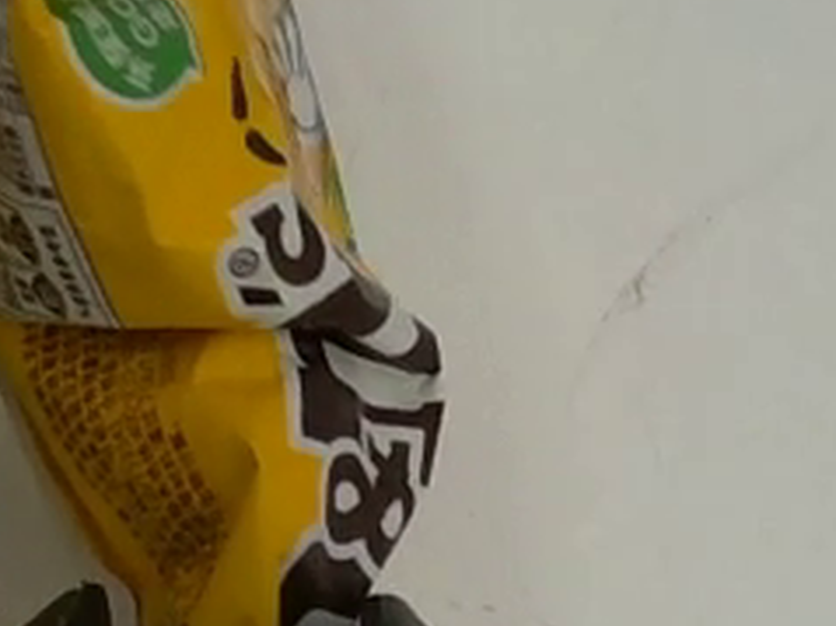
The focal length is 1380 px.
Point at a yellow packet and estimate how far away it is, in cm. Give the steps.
Position in the image: (222, 379)
Edges: (39, 436), (434, 341)
Span in the image = √((434 - 39)² + (436 - 341)²) = 406 px
Physical span ≈ 4.1 cm
Depth = focal length × physical span / span in the image = 1380 × 4.1 / 406 = 13.9 cm
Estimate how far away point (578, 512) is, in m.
0.218
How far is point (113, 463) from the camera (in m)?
0.135
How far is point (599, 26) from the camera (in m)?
0.201
